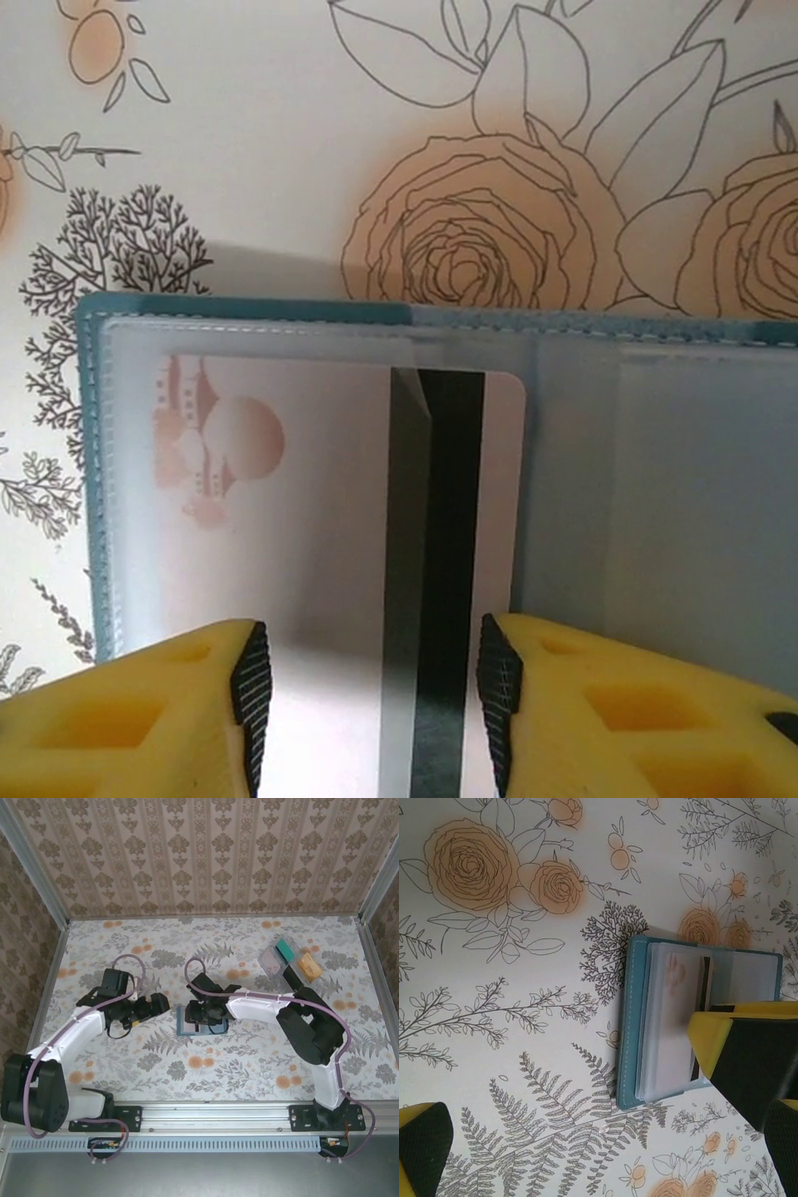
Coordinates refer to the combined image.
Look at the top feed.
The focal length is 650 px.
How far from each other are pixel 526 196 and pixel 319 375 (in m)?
0.037

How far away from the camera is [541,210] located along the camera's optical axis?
8.8 centimetres

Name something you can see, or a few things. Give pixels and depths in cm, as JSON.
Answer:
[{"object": "pale credit card", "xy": [314, 499], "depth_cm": 9.5}, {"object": "card holder", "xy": [731, 532], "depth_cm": 7.9}]

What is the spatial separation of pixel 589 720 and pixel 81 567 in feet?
0.350

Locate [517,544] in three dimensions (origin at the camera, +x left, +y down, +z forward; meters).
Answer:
(-0.016, 0.019, 0.087)

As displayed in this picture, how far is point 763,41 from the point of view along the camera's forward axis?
0.076 m

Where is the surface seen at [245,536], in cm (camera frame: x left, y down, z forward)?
(2.4, 2.1, 10.0)

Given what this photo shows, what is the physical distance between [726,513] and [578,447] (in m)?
0.019

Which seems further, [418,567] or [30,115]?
[30,115]

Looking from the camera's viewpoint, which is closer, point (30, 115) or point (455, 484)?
point (455, 484)

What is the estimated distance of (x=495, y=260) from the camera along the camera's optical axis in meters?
0.091

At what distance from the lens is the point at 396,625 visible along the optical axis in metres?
0.095

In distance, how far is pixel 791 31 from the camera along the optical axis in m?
0.075

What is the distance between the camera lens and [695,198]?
0.267 ft

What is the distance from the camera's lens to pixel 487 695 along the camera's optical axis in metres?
0.093

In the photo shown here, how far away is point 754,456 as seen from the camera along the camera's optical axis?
0.077 metres

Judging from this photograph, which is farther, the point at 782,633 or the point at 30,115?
the point at 30,115
